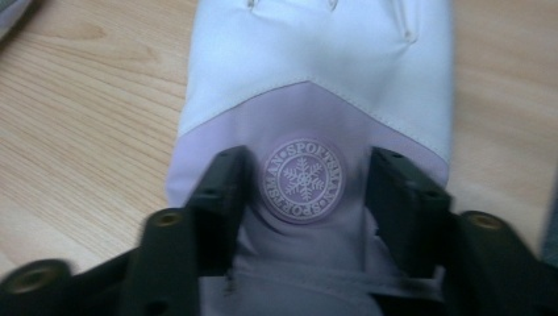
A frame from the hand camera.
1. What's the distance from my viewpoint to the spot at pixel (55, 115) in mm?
145
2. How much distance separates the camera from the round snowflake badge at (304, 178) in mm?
95
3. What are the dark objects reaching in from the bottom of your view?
The gripper's fingers
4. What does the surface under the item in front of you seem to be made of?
It seems to be made of light wood or a wood-look laminate.
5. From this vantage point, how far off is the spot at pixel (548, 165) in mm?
114
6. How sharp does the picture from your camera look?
The picture looks somewhat soft and grainy, with the dark parts at the bottom blurred.
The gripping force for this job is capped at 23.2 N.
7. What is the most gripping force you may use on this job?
You may use at most 23.2 N of gripping force.
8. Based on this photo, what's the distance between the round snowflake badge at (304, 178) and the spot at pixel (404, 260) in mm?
38
